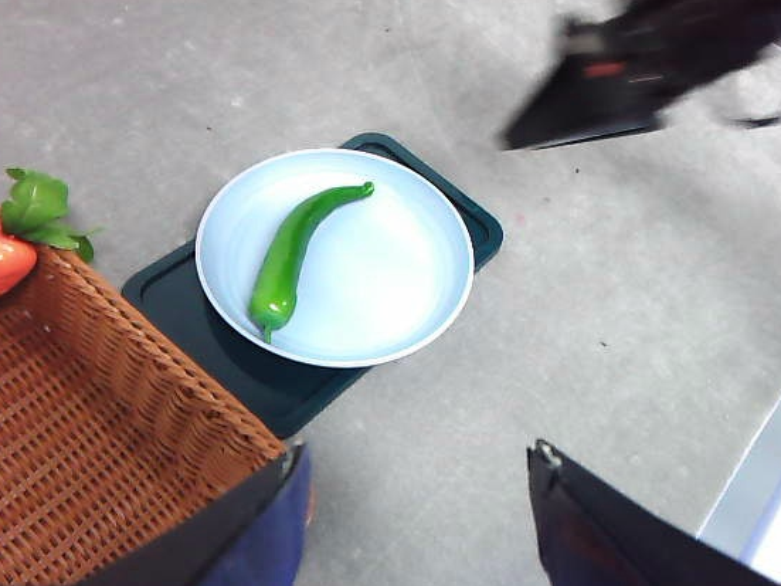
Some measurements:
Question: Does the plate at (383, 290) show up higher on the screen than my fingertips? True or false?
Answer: True.

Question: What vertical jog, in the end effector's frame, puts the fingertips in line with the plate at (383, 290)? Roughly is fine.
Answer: Move 7 cm down.

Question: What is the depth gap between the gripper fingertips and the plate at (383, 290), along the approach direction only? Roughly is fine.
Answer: 35 cm forward.

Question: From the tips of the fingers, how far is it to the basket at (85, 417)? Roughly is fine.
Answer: It measures 33 cm.

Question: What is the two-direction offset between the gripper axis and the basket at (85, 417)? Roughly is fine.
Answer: It's 20 cm left and 11 cm down.

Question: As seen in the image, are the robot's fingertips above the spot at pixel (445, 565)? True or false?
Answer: True.

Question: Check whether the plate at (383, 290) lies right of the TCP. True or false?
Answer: False

